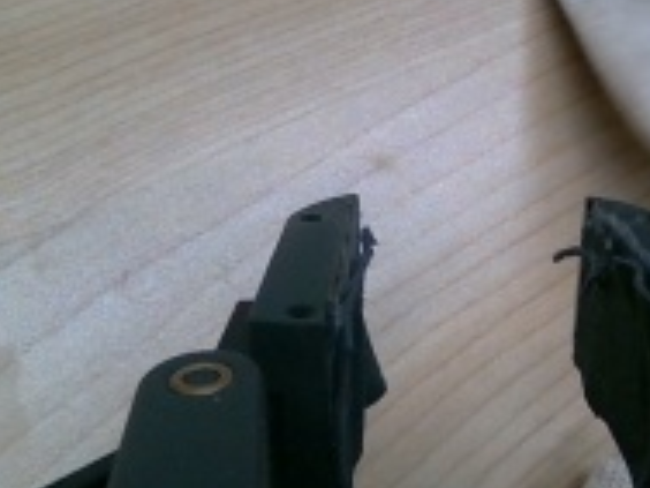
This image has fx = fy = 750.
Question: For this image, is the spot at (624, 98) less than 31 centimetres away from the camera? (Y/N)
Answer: Y

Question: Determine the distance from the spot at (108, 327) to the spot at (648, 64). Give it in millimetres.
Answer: 125 millimetres

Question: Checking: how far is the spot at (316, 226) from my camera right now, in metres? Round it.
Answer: 0.09 metres

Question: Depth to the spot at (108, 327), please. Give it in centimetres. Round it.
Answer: 13 centimetres

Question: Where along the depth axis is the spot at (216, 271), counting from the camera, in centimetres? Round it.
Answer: 14 centimetres

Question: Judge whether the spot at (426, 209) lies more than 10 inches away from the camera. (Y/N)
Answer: N

